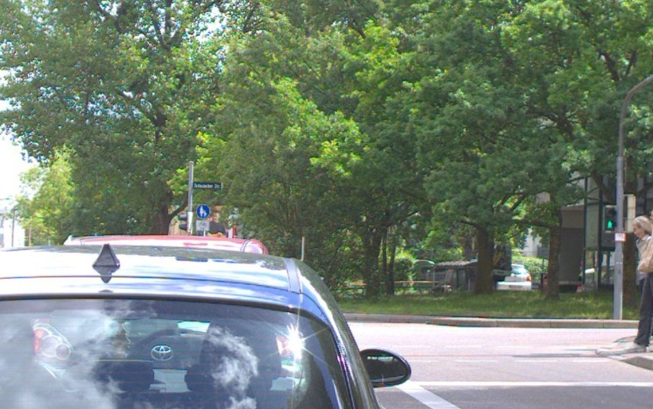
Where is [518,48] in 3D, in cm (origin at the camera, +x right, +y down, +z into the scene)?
(488, -393, 5977)

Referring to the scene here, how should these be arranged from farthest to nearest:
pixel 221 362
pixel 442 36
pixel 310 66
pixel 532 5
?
pixel 310 66
pixel 442 36
pixel 532 5
pixel 221 362

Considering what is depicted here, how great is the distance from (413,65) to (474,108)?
29.9 ft

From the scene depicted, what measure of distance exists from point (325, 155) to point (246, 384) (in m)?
61.2

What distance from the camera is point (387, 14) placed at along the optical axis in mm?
72131

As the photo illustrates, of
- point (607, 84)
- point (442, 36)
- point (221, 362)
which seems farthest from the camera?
point (442, 36)

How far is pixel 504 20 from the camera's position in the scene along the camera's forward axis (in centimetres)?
5981

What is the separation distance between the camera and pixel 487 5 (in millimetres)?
62500

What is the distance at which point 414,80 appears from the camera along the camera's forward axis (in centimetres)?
6567

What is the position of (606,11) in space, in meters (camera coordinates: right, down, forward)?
(6.90, -4.72, 58.06)

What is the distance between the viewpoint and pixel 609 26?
60.4m

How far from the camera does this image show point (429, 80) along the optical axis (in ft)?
215

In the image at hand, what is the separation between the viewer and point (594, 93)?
60.7 meters

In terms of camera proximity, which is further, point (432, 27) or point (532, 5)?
point (432, 27)

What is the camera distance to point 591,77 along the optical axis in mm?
56635

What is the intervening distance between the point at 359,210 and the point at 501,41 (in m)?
11.0

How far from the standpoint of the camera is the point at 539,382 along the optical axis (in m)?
23.7

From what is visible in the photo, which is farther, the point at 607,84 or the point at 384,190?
the point at 384,190

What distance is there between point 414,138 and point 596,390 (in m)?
41.8

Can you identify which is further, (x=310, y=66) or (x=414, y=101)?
(x=310, y=66)

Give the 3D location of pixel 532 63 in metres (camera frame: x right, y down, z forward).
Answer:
(5.30, -3.60, 60.52)

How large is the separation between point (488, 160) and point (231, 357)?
59.2 meters

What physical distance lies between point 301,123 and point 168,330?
6526 cm
